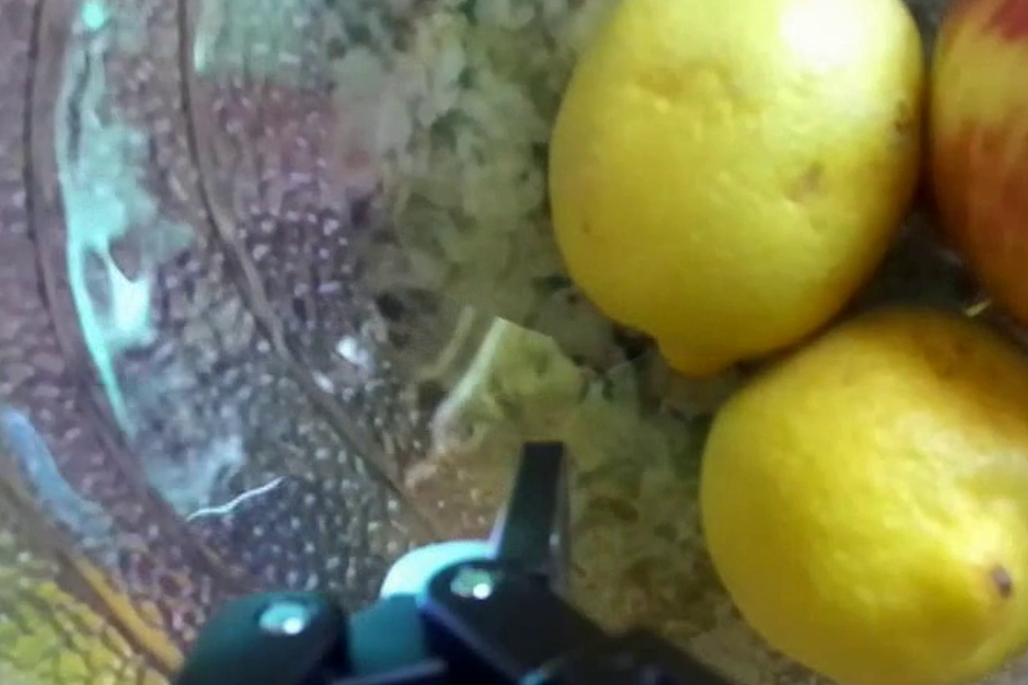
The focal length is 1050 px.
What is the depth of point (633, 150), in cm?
15.0
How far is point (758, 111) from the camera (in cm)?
14.3
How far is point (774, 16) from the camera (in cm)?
14.5
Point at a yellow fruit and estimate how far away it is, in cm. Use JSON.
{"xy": [742, 110], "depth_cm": 14.4}
